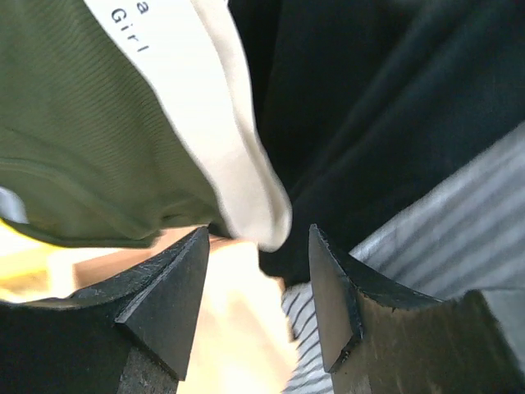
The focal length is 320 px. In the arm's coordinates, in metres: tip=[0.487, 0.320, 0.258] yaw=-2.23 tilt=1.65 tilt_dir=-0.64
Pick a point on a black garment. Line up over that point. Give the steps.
Black garment: at (380, 96)
Going straight down, the gripper lands at: (217, 377)
Gap right in the picture ≈ 0.033 m
Gap up in the picture ≈ 0.015 m
Picture right, in the arm's axes = (cos(yaw), sin(yaw)) = (cos(-2.23), sin(-2.23)) = (-0.612, -0.790)
Picture up, in the arm's axes = (-sin(yaw), cos(yaw)) = (0.790, -0.612)
Move = gap right × picture right + gap up × picture up = 0.033 × (-0.612, -0.790) + 0.015 × (0.790, -0.612) = (-0.008, -0.035) m
Target = tip + move = (0.487, 0.320) + (-0.008, -0.035) = (0.479, 0.285) m
Length of the move = √((-0.008)² + (-0.035)²) = 0.036 m
Lined up before the move (within 0.02 m)? 0.036 ≥ 0.02, so no
